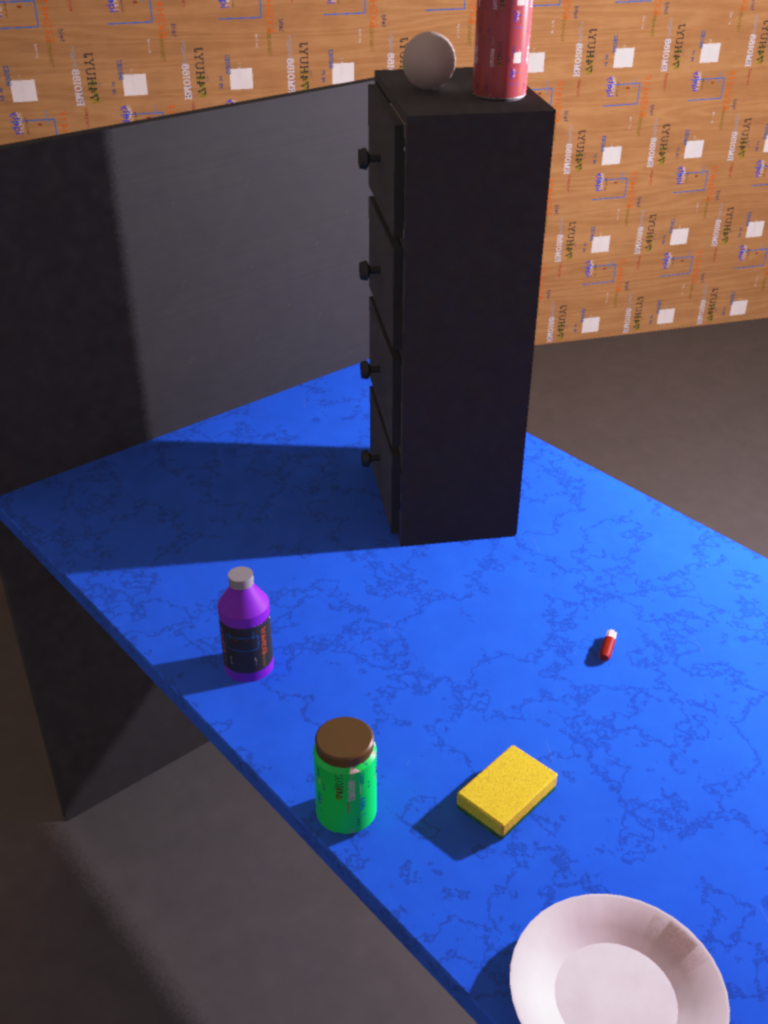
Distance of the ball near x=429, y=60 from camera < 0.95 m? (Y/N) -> N
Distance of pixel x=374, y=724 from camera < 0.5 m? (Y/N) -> N
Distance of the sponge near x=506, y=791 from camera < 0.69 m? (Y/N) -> N
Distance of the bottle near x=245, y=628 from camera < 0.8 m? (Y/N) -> N
